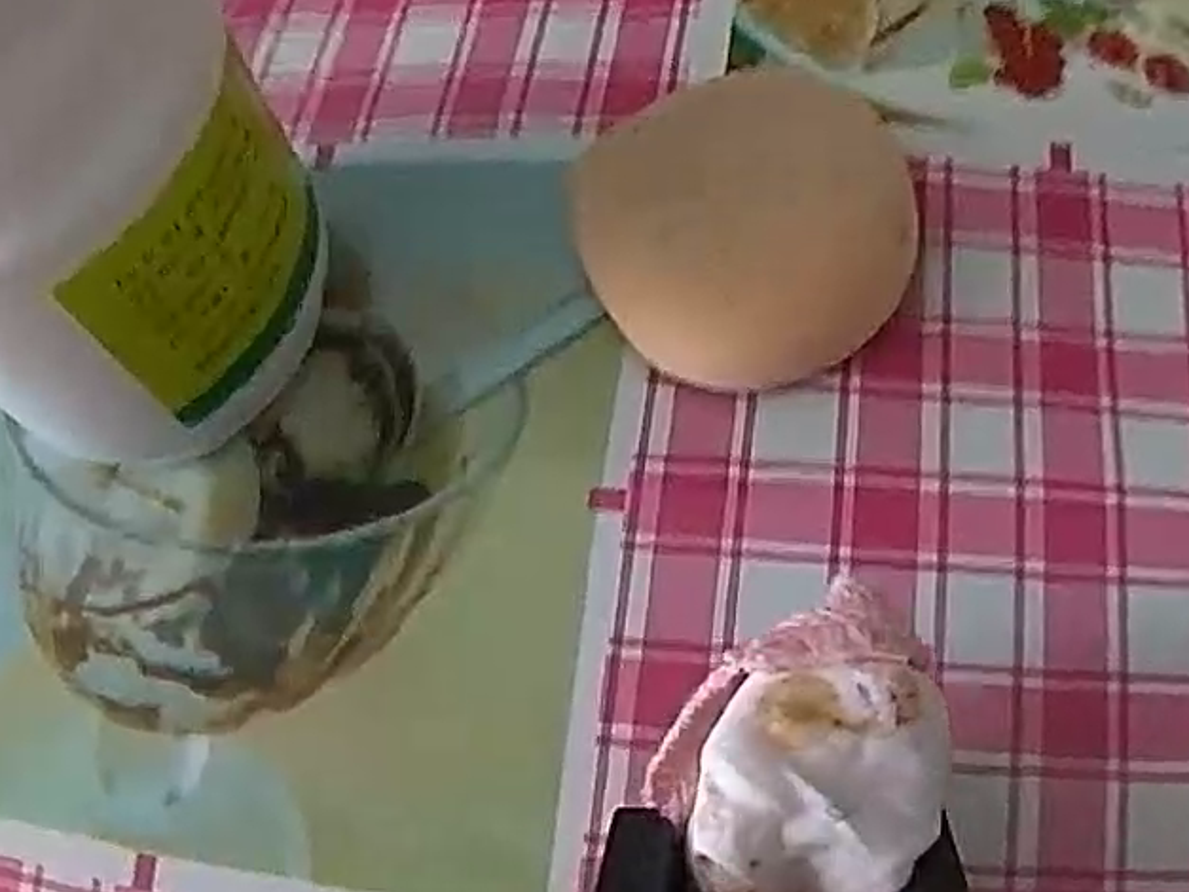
If you stuck a marker halfway between the tan rounded puff near (x=748, y=230) and the white bottle near (x=14, y=97), which side of the marker would the white bottle near (x=14, y=97) be on, left or right? Answer: left
If a depth cutoff kept only the closer of the tan rounded puff near (x=748, y=230) and the white bottle near (x=14, y=97), would the tan rounded puff near (x=748, y=230) be kept? Answer: no
If a visual-servo error is the tan rounded puff near (x=748, y=230)'s pixel position minus the white bottle near (x=14, y=97)'s, does the x part of that error point left or right? Answer: right
